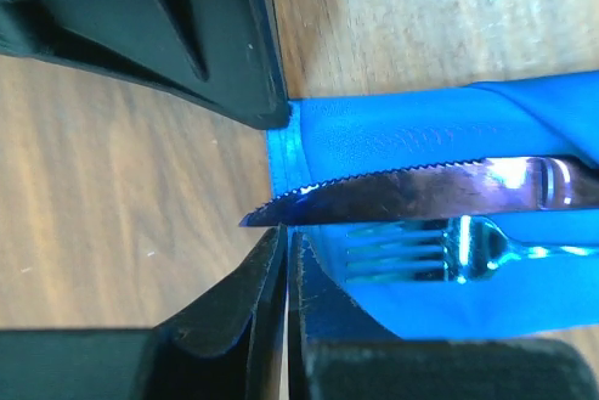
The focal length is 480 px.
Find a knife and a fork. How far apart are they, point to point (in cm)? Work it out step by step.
Knife: at (492, 184), depth ≈ 15.6 cm
Fork: at (462, 249), depth ≈ 16.1 cm
Gap across the image ≈ 2.4 cm
Depth gap = 16.1 - 15.6 = 0.5 cm
Straight-line distance = √(gap across the image² + depth gap²) = √(2.4² + 0.5²) = 2.5 cm
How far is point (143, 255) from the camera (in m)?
0.194
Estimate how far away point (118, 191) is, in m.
0.190
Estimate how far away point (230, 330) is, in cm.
7.5
